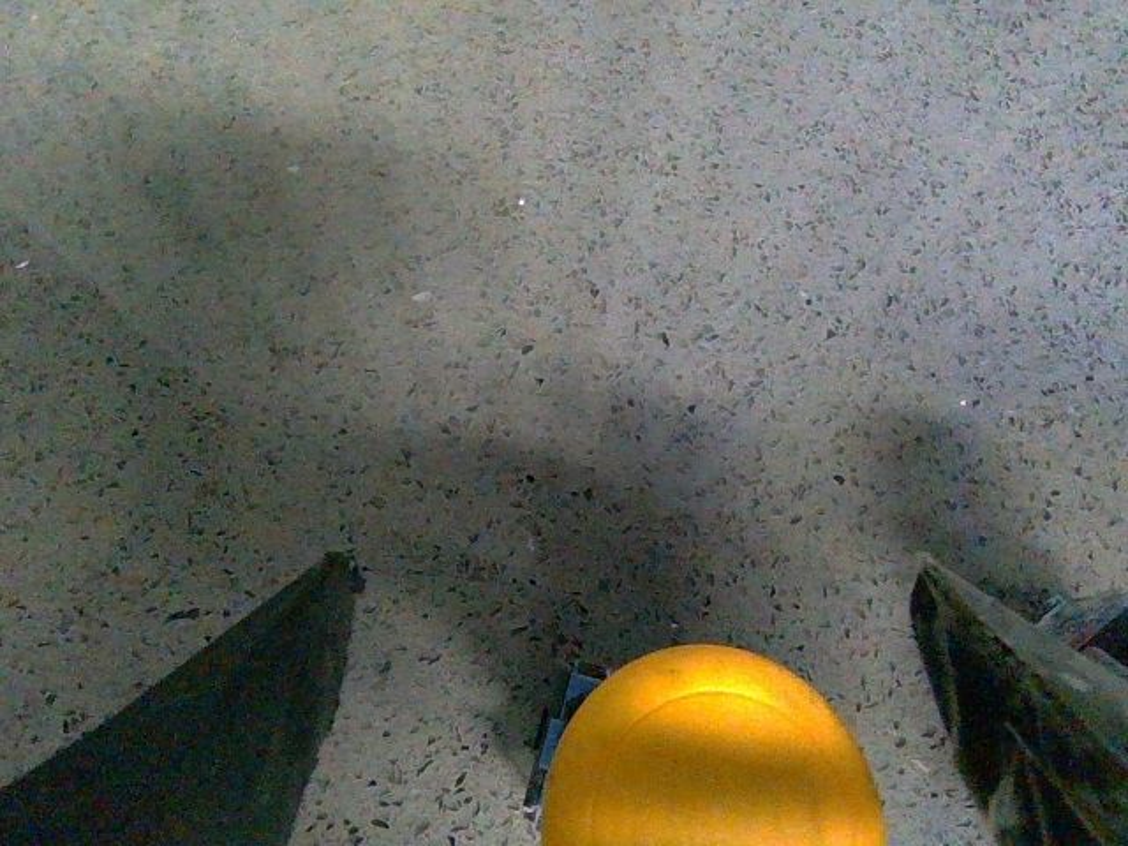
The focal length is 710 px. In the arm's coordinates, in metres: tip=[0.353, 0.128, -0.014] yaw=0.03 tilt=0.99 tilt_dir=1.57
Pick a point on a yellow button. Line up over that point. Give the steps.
Yellow button: pixel (711, 751)
Spot straight below the gripper: (585, 648)
Error right in the image ≈ 0.006 m
Error up in the image ≈ -0.023 m
Image right, in the arm's axes = (cos(yaw), sin(yaw)) = (cos(0.03), sin(0.03)) = (1.000, 0.030)
Image up, in the arm's axes = (-sin(yaw), cos(yaw)) = (-0.030, 1.000)
Move = error right * image right + error up * image up = 0.006 * (1.000, 0.030) + (-0.023) * (-0.030, 1.000) = (0.007, -0.023) m
Goal = tip + move = (0.353, 0.128) + (0.007, -0.023) = (0.360, 0.105) m
Distance to move = sqrt(0.007^2 + (-0.023)^2) = 0.024 m
Lined up before moving (within 0.02 m)? 0.024 >= 0.02, so no
